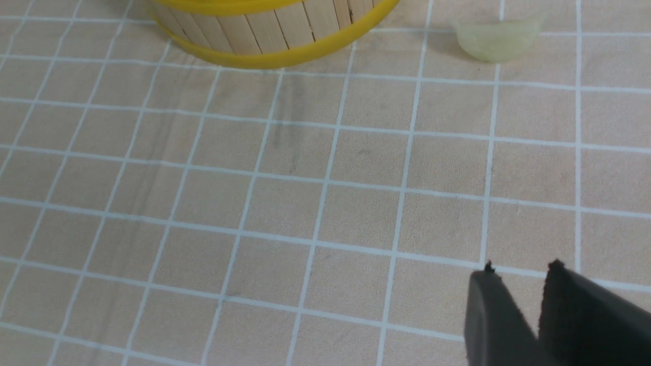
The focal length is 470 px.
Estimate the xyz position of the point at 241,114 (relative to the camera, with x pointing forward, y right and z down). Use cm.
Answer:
(33.5, -5.9, -4.8)

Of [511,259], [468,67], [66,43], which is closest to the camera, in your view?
[511,259]

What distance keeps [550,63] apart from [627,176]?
8.7cm

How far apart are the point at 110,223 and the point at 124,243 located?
0.77 inches

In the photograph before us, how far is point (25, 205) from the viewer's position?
1.119ft

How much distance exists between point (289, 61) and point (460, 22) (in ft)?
0.404

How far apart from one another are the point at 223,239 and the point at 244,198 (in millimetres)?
30

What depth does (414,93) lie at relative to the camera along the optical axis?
1.032ft

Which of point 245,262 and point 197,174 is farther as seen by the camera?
point 197,174

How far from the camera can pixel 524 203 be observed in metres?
0.270

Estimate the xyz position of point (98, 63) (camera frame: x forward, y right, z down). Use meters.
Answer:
(0.382, -0.180, -0.095)

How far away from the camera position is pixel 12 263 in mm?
324

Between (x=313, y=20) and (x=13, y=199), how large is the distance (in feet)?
0.817

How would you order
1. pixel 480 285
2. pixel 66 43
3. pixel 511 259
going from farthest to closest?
pixel 66 43, pixel 511 259, pixel 480 285

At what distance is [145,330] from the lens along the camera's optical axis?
28.5 cm

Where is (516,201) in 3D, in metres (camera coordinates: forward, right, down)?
(0.272, 0.110, 0.011)

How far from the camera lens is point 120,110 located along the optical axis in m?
0.358

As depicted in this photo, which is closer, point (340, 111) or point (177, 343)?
point (177, 343)

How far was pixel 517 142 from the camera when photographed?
0.286m

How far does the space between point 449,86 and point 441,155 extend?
0.168 feet

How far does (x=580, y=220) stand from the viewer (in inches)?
10.25

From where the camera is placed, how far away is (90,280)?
12.07 inches

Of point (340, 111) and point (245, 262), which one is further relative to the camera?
point (340, 111)
